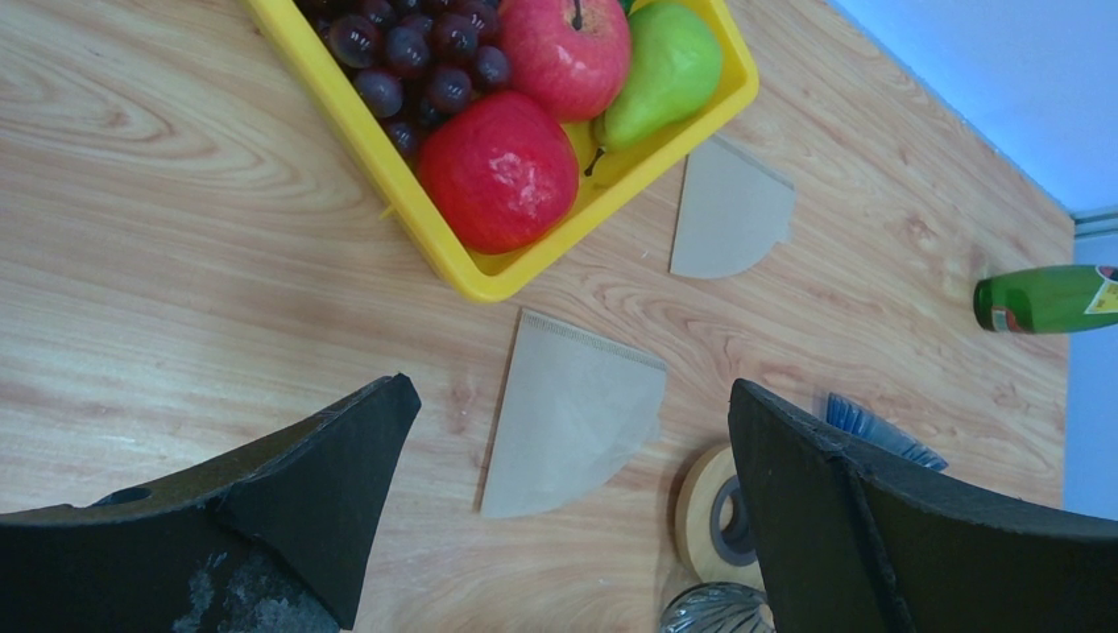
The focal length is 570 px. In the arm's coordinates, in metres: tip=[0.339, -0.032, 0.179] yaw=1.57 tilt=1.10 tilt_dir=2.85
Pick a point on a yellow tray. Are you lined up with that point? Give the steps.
Yellow tray: pixel (487, 277)
Where the gripper would land if lowered straight down: (403, 390)
Error right in the picture: about 0.020 m
Error up in the picture: about 0.051 m
Picture right, in the arm's axes = (cos(yaw), sin(yaw)) = (cos(1.57), sin(1.57)) = (0.001, 1.000)
Picture up, in the arm's axes = (-sin(yaw), cos(yaw)) = (-1.000, 0.001)
Move = error right * picture right + error up * picture up = 0.020 * (0.001, 1.000) + 0.051 * (-1.000, 0.001) = (-0.051, 0.020) m
New position = tip + move = (0.339, -0.032) + (-0.051, 0.020) = (0.288, -0.012) m
Distance to move = sqrt((-0.051)^2 + 0.020^2) = 0.055 m
Lined up (within 0.02 m)? 0.055 >= 0.02, so no
